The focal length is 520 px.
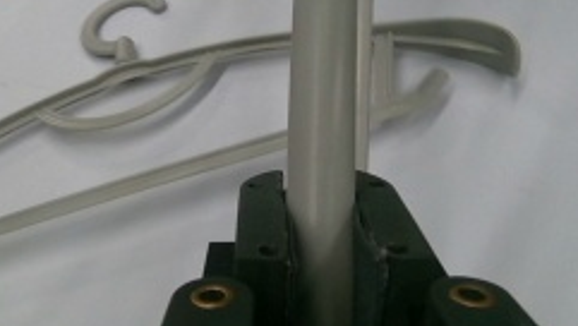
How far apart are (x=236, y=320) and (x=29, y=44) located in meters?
0.376

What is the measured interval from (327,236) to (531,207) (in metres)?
0.177

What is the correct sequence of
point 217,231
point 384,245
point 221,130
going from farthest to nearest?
point 221,130, point 217,231, point 384,245

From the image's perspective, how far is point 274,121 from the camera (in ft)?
0.962

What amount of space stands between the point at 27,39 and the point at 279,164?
0.767ft

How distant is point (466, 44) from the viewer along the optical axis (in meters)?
0.281

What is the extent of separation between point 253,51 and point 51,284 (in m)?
0.176

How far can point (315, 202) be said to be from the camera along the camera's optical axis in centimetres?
9.5

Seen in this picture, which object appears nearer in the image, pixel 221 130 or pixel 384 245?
pixel 384 245

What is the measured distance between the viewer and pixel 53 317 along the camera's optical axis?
0.250 meters

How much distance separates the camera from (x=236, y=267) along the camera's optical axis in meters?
0.078

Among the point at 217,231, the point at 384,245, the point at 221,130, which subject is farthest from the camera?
the point at 221,130

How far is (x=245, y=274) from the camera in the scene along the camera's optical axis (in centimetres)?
7.8

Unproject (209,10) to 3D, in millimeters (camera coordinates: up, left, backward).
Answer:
(104, 54, -357)

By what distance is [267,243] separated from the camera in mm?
82

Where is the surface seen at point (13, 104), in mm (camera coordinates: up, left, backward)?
(40, 187, -344)

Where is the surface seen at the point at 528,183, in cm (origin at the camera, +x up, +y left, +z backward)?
(-1.0, -10.9, -24.4)

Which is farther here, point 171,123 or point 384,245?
point 171,123

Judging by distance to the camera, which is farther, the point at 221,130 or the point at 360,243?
the point at 221,130

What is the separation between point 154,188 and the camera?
28.3 centimetres

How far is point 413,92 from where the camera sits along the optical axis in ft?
0.916

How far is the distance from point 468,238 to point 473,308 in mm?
175

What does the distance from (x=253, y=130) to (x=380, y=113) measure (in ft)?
0.231
